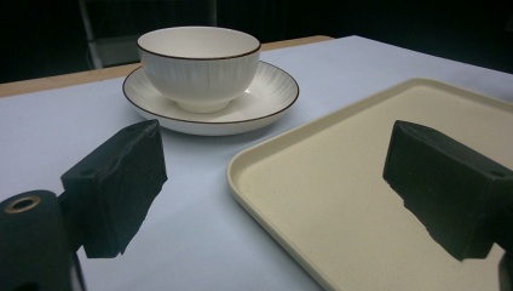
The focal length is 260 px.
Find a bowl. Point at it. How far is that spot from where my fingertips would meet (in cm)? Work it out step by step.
Where the fingertips would meet: at (268, 134), depth ≈ 10.8 cm
Bowl: at (200, 60), depth ≈ 20.6 cm
Forward = object depth − fingertip depth = 20.6 − 10.8 = 9.8 cm
Right of the fingertips ≈ -4.9 cm
Down from the fingertips ≈ -6.2 cm
Straight-line distance = √(forward² + right² + down²) = √(9.8² + (-4.9)² + (-6.2)²) = 12.6 cm
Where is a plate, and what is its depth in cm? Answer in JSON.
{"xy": [264, 103], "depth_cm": 30.1}
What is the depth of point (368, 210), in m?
0.184
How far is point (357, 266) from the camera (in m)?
0.147
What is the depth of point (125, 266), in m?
0.140
